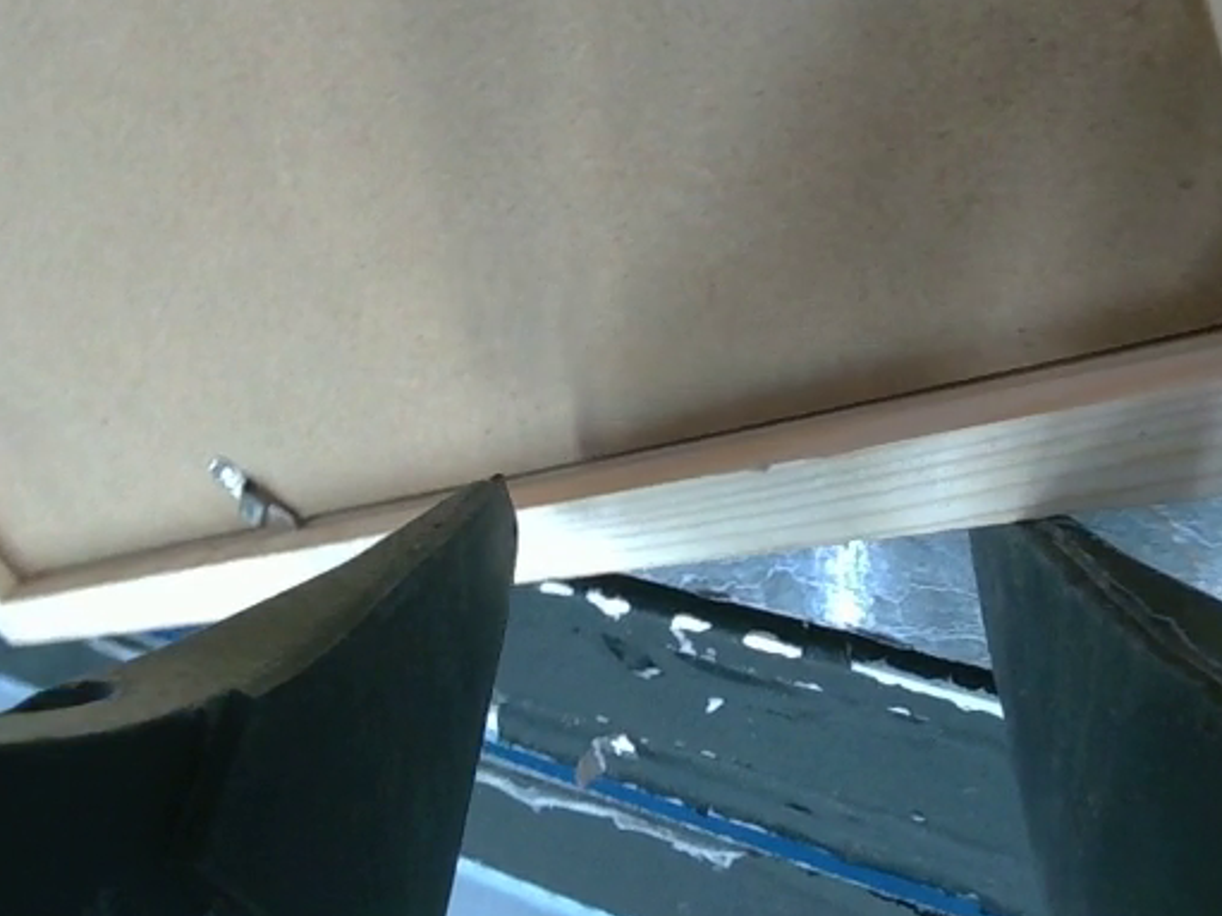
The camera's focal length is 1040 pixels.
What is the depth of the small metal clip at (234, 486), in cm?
20.8
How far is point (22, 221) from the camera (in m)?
0.19
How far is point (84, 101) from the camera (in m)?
0.17
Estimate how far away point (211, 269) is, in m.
0.18
